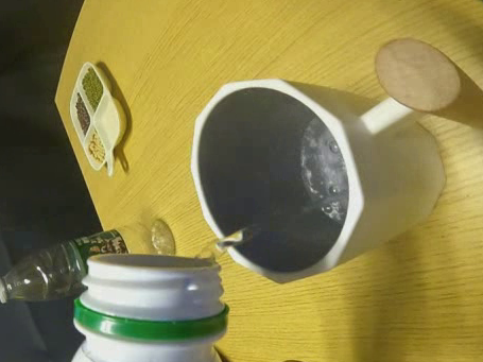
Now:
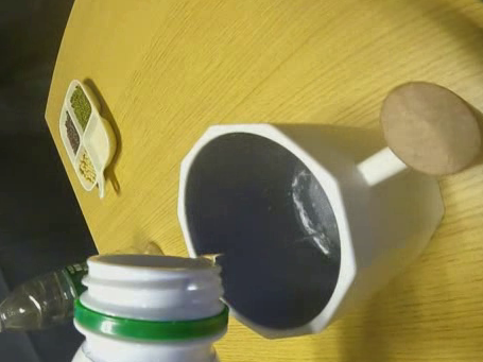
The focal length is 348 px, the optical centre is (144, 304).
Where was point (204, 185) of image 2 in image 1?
[217, 142]
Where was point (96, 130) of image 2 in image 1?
[107, 110]
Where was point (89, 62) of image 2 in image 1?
[102, 46]
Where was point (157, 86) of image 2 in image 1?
[169, 67]
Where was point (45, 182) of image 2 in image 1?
[53, 164]
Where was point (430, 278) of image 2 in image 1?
[434, 246]
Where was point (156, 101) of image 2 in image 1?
[168, 81]
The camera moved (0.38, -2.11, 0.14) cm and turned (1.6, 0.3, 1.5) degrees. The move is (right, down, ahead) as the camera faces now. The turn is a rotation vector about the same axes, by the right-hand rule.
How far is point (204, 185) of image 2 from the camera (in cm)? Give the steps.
In image 1: (217, 142)
Lens distortion: too large to triangulate
Depth by eye ≈ 13.4 cm
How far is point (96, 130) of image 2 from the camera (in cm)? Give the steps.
In image 1: (107, 110)
Lens distortion: too large to triangulate
Depth by eye ≈ 40.6 cm
